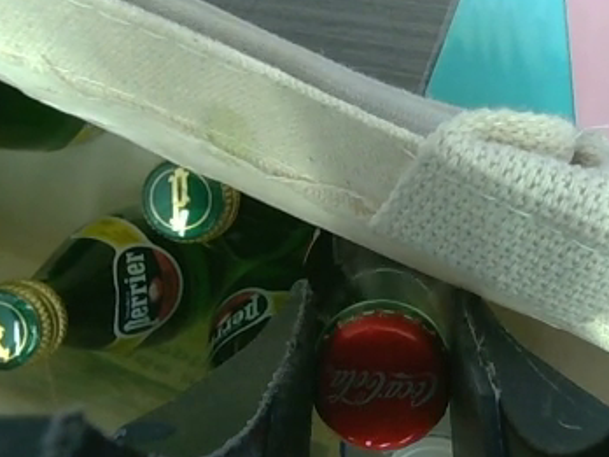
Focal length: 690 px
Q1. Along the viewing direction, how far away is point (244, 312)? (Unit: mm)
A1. around 284mm

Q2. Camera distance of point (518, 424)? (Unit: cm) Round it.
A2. around 7cm

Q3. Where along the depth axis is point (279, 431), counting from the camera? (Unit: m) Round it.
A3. around 0.08m

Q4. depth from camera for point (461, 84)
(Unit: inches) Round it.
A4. around 15in

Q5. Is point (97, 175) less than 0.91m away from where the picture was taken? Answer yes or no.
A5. yes

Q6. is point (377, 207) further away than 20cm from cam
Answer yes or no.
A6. no

